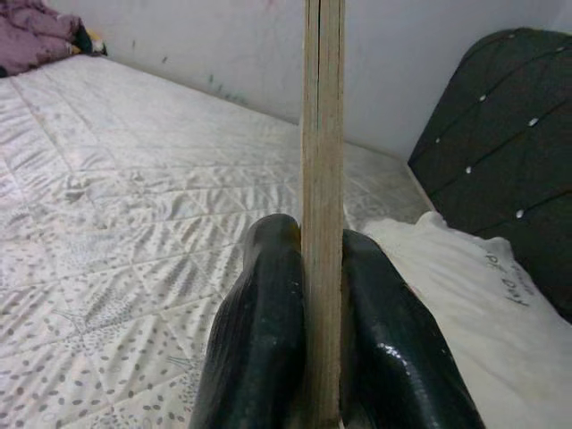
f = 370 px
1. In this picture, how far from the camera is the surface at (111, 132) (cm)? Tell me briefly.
Along the camera's viewing axis, the surface at (111, 132) is 86.4 cm out.
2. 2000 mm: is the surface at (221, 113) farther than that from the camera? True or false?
False.
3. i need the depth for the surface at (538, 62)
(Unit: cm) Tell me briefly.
The surface at (538, 62) sits 87.3 cm from the camera.
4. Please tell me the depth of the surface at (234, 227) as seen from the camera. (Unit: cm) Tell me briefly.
Relative to the camera, the surface at (234, 227) sits at a depth of 70.6 cm.
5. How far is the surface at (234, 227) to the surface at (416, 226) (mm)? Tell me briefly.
The distance separating the surface at (234, 227) and the surface at (416, 226) is roughly 344 mm.
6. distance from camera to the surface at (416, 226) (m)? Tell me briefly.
The camera is separated from the surface at (416, 226) by 0.672 m.
